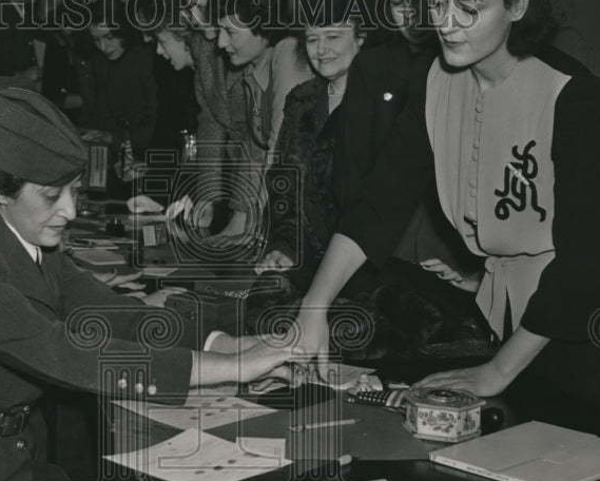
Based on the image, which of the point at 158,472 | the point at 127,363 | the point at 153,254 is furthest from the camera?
the point at 153,254

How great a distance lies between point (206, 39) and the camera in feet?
14.0

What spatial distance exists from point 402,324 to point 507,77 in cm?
71

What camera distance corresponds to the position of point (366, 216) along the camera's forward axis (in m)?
2.92

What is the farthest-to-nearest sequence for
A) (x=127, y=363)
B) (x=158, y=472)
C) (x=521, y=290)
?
(x=521, y=290)
(x=127, y=363)
(x=158, y=472)

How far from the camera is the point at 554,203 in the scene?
2.68 metres

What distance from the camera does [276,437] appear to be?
1988 mm

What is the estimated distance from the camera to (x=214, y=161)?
401cm

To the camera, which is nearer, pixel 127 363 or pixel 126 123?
pixel 127 363

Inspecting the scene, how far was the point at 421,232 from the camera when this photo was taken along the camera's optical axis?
2.89 metres

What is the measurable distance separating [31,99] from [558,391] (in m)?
1.32

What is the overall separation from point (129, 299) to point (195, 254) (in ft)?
3.15

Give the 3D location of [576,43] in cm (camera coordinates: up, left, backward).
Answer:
(51, -72, -275)

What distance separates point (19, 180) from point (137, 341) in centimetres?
50

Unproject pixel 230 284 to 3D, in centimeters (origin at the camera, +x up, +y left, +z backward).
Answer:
(-13, 21, -312)

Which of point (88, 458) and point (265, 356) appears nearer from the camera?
point (265, 356)

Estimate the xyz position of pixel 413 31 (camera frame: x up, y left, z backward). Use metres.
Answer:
(0.59, -0.32, -2.91)

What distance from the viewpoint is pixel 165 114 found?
13.5 feet

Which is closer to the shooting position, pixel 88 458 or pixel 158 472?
pixel 158 472

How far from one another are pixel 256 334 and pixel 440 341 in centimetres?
50

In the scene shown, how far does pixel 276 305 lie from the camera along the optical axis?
2.97 meters

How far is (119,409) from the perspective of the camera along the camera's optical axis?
217 centimetres

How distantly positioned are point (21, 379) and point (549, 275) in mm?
1353
